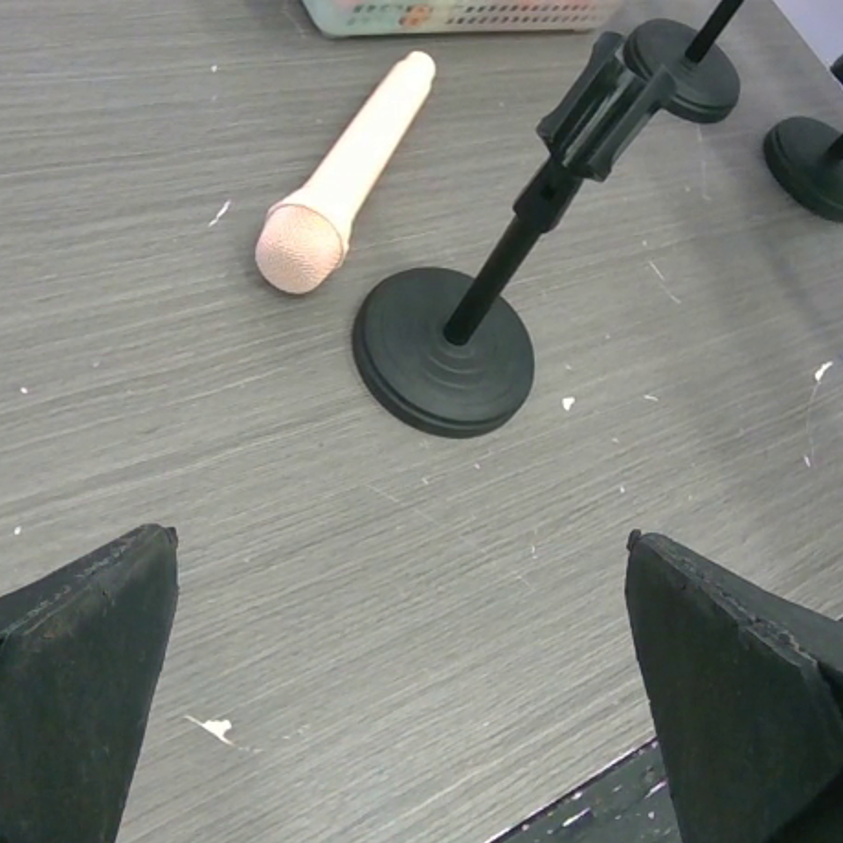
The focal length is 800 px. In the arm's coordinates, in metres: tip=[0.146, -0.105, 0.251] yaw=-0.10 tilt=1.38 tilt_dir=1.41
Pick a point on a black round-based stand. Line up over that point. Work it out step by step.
Black round-based stand: pixel (454, 386)
Where the gripper would land: (231, 733)
Gap right in the picture ≈ 0.102 m
Gap up in the picture ≈ 0.190 m
Picture right, in the arm's axes = (cos(yaw), sin(yaw)) = (cos(-0.10), sin(-0.10)) = (0.995, -0.100)
Picture up, in the arm's axes = (-sin(yaw), cos(yaw)) = (0.100, 0.995)
Move = gap right × picture right + gap up × picture up = 0.102 × (0.995, -0.100) + 0.190 × (0.100, 0.995) = (0.120, 0.179) m
Target = tip + move = (0.146, -0.105) + (0.120, 0.179) = (0.266, 0.074) m
Length of the move = √(0.120² + 0.179²) = 0.216 m
Lined up already (within 0.02 m)? 0.216 ≥ 0.02, so no
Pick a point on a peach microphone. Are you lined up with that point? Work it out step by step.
Peach microphone: pixel (302, 247)
Where the gripper would land: (231, 733)
Gap right in the picture ≈ 0.005 m
Gap up in the picture ≈ 0.247 m
Picture right, in the arm's axes = (cos(yaw), sin(yaw)) = (cos(-0.10), sin(-0.10)) = (0.995, -0.100)
Picture up, in the arm's axes = (-sin(yaw), cos(yaw)) = (0.100, 0.995)
Move = gap right × picture right + gap up × picture up = 0.005 × (0.995, -0.100) + 0.247 × (0.100, 0.995) = (0.030, 0.245) m
Target = tip + move = (0.146, -0.105) + (0.030, 0.245) = (0.176, 0.140) m
Length of the move = √(0.030² + 0.245²) = 0.247 m
Lined up (within 0.02 m)? 0.247 ≥ 0.02, so no
